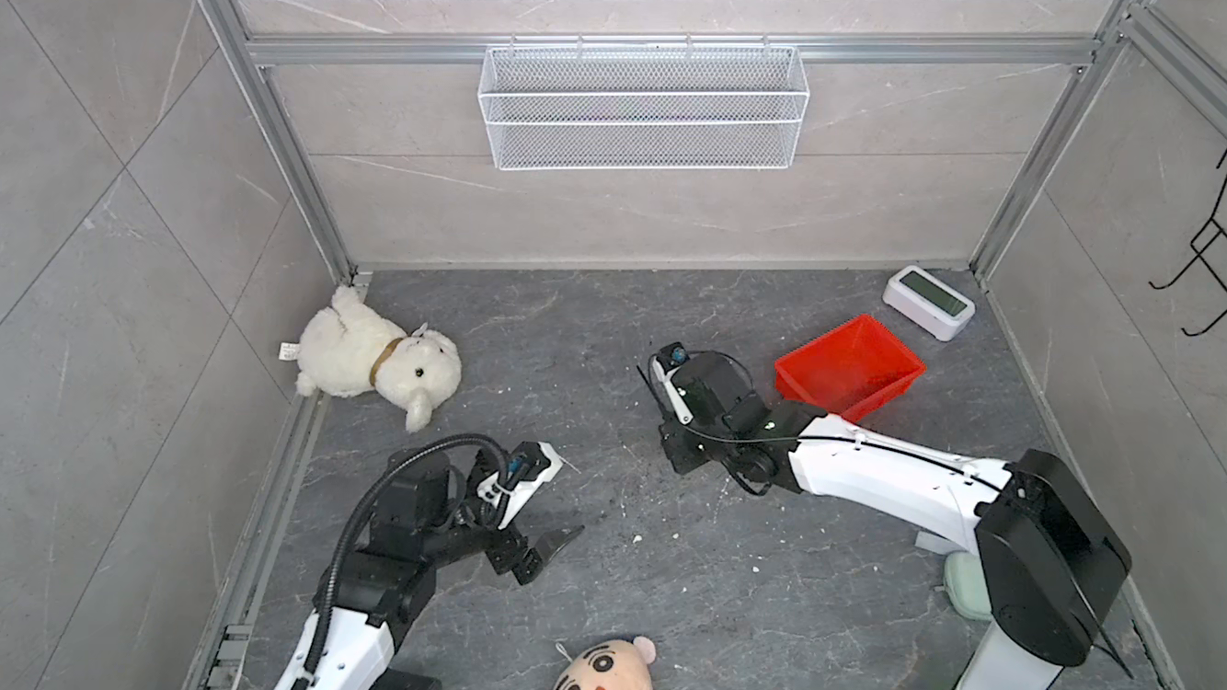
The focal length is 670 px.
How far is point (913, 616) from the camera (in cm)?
84.7
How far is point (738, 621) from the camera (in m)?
0.84
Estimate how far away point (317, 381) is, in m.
1.01
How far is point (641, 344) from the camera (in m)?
1.12
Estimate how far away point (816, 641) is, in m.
0.83
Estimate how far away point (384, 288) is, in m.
1.21
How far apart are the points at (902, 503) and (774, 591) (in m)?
0.38
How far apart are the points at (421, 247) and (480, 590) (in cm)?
64.8
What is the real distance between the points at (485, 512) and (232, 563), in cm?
51.4
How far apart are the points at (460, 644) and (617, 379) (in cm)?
44.4
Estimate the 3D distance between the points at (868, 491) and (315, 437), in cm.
81.6
